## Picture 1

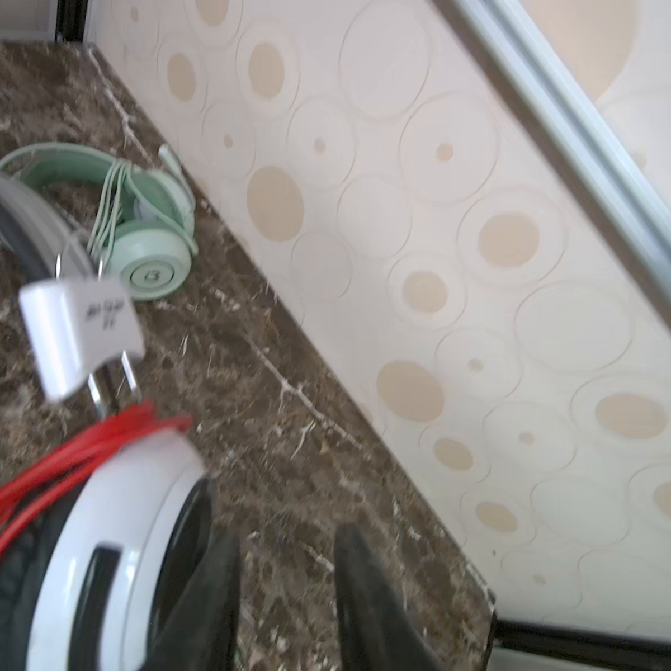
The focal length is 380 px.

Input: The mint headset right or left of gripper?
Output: Left.
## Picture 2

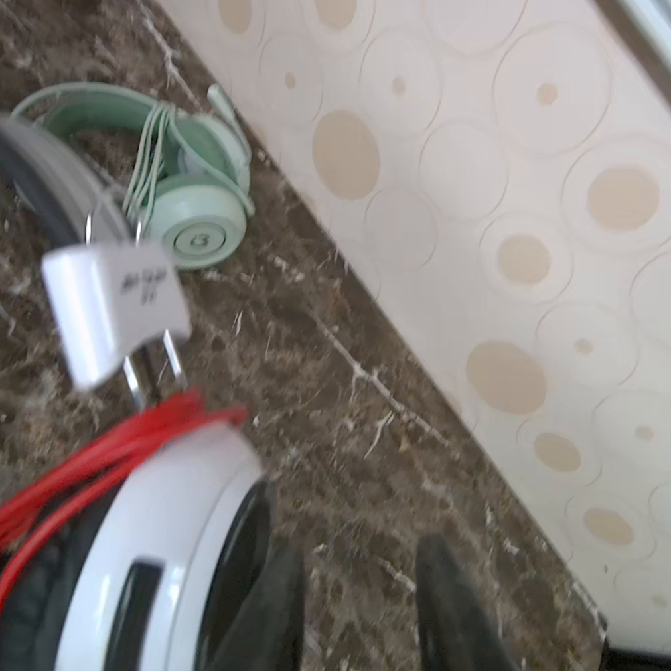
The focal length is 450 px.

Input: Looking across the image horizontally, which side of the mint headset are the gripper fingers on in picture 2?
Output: Right.
